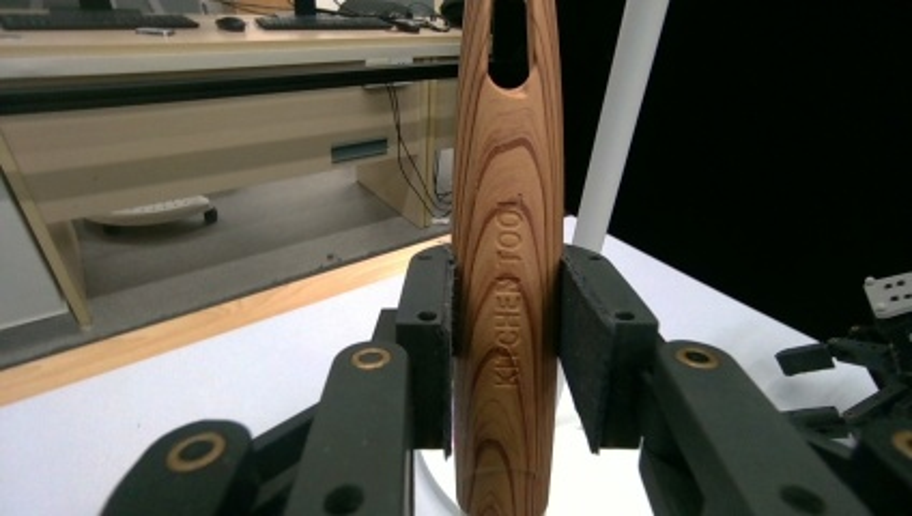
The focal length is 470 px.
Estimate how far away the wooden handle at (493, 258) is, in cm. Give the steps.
Physical span ≈ 2.1 cm
Opposite edges: (457, 258), (558, 258)
Span in the image = 558 − 457 = 101 px
Distance from the camera = focal length × physical span ÷ span in the image = 470 × 2.1 ÷ 101 = 9.8 cm
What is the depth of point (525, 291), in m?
0.094
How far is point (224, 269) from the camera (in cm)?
159.1
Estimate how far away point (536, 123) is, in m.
0.091
